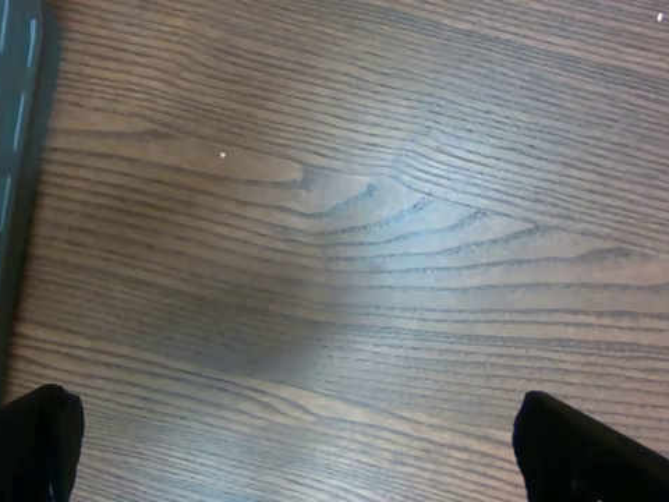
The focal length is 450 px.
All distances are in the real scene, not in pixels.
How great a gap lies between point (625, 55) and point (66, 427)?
0.30m

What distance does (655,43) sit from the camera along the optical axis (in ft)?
0.83

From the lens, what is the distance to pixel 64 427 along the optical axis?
0.09m

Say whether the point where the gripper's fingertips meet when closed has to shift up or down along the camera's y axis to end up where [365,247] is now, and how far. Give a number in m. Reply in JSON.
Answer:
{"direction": "up", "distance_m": 0.036}

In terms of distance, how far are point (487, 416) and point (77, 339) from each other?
0.784ft

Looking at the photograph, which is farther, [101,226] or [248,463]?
[248,463]

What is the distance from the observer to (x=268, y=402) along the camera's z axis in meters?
0.26

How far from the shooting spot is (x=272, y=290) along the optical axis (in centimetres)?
25.1

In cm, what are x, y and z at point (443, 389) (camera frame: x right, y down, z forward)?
(6.2, 7.9, 26.5)

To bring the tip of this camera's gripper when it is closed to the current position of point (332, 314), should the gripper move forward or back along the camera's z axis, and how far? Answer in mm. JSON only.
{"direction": "forward", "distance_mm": 160}

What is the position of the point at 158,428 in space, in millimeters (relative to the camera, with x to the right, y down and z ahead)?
(-103, 103, 254)

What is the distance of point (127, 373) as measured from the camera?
24.9 centimetres

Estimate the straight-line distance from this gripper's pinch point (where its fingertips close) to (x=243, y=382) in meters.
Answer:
0.17

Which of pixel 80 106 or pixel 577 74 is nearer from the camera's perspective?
pixel 80 106

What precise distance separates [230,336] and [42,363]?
0.11 m

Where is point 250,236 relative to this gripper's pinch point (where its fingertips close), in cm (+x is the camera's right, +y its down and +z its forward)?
(-3.7, -4.2, 15.2)

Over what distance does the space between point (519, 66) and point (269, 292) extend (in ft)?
0.59

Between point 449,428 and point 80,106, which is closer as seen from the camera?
point 80,106

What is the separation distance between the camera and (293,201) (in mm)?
247

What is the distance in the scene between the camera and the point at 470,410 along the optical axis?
0.27 metres

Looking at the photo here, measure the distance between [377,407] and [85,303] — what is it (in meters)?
0.18

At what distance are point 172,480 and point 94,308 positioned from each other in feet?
0.36

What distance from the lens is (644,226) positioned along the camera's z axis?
0.26m

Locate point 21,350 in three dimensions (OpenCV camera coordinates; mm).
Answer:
(-179, 57, 242)

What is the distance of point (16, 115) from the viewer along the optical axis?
0.19m
